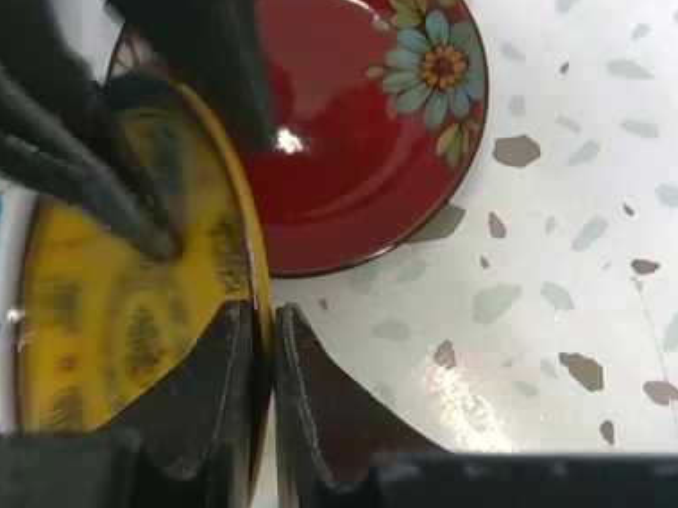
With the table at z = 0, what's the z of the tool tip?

roughly 14.2 cm

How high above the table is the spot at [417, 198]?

roughly 1.7 cm

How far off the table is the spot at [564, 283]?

roughly 0.0 cm

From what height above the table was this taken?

roughly 29.1 cm

